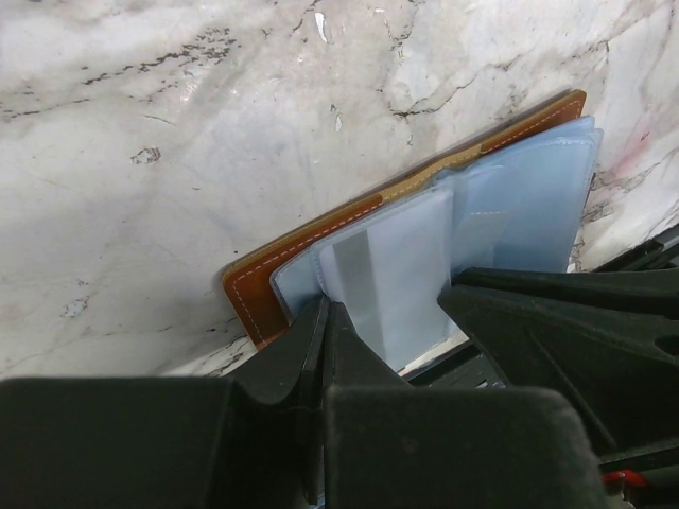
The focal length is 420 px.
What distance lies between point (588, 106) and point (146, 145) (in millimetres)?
181

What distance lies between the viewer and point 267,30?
93mm

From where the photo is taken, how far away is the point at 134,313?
114 millimetres

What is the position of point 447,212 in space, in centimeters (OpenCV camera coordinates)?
(3.8, -1.7, 15.2)

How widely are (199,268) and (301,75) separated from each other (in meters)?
0.059

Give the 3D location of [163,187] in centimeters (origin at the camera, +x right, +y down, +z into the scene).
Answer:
(-4.3, -1.7, 10.0)

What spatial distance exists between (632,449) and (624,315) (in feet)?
0.147

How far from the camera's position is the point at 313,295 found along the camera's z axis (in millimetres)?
142

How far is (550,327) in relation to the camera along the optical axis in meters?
0.148

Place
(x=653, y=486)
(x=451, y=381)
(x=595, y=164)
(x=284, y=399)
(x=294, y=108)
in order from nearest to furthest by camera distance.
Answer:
(x=284, y=399), (x=294, y=108), (x=653, y=486), (x=595, y=164), (x=451, y=381)

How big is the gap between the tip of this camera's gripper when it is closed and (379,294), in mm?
23

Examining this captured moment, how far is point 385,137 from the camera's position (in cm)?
12.9

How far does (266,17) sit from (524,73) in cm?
10.0

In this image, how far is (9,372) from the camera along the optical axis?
104 millimetres

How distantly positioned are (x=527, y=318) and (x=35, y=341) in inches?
6.06

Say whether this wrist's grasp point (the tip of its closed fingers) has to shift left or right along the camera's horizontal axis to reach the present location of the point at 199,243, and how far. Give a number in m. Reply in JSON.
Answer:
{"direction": "left", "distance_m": 0.033}

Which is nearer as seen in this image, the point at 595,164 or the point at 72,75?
the point at 72,75

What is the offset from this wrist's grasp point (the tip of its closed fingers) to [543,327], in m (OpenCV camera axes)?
(0.080, 0.006, 0.001)

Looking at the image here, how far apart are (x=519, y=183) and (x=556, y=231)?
4.1cm

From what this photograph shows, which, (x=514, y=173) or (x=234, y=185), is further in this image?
(x=514, y=173)

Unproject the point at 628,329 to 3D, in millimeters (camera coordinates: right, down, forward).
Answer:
(93, 23, 133)

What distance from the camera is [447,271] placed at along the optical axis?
0.566 ft

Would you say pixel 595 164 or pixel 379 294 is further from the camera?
pixel 595 164

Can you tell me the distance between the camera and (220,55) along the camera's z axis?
9.1 cm

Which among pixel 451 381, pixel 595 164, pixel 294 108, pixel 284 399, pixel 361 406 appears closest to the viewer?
pixel 361 406

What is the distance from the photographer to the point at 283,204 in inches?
4.79

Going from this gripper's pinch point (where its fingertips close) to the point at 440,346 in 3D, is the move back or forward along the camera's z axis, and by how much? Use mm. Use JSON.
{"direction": "forward", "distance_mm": 86}
